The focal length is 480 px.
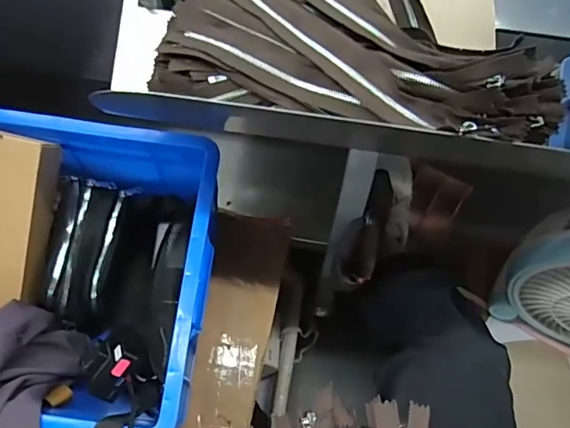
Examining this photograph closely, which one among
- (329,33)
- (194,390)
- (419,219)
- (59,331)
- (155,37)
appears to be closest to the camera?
(329,33)

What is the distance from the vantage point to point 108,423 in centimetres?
46.7

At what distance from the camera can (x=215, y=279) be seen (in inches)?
30.08

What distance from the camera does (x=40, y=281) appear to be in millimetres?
602

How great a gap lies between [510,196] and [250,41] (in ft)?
1.885

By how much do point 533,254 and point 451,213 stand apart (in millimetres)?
315

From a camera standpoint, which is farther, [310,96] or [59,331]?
[59,331]

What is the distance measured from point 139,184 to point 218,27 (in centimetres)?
28.2

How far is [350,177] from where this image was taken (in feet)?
2.080

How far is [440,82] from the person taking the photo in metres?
0.411

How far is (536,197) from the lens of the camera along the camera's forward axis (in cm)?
82.5

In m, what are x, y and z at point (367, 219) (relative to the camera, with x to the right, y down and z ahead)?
(0.115, 0.011, 0.672)

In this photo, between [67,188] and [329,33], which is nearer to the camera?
[329,33]

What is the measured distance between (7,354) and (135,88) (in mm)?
311

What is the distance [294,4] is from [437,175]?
493 mm

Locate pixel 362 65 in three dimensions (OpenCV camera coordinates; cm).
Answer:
(7.0, -13.2, 44.7)

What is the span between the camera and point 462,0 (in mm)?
506

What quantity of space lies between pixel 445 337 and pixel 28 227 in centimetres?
48.6

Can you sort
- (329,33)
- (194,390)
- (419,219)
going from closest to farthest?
(329,33) < (194,390) < (419,219)

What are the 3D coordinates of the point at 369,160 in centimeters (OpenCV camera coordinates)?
(10.6, -6.5, 60.6)

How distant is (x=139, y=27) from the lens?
1.738ft

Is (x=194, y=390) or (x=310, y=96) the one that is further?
(x=194, y=390)

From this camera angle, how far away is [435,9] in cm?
51.2
